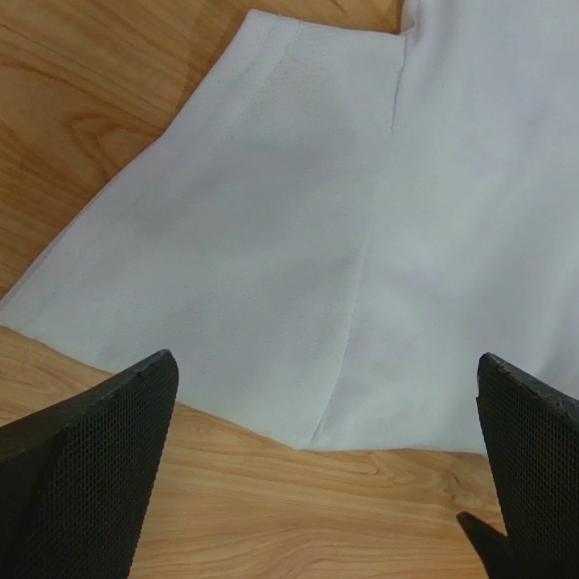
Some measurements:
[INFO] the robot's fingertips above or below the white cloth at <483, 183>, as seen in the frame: below
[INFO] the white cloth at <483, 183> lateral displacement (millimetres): 77 right
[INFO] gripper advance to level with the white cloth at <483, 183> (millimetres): 127
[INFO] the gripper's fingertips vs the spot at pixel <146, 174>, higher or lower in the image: lower
